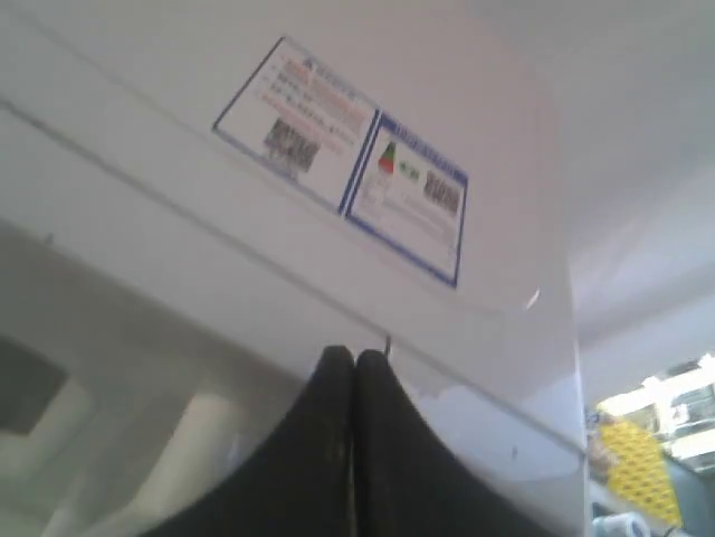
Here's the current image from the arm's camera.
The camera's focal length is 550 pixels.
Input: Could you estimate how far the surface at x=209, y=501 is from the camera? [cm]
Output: roughly 6.3 centimetres
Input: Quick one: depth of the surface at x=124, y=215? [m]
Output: roughly 0.132 metres
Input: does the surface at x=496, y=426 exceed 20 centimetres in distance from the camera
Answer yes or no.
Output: no
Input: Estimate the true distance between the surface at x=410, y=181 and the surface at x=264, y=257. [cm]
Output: roughly 8.2 centimetres
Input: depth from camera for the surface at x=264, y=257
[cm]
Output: roughly 14.9 centimetres
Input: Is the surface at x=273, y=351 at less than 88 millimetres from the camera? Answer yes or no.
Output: no
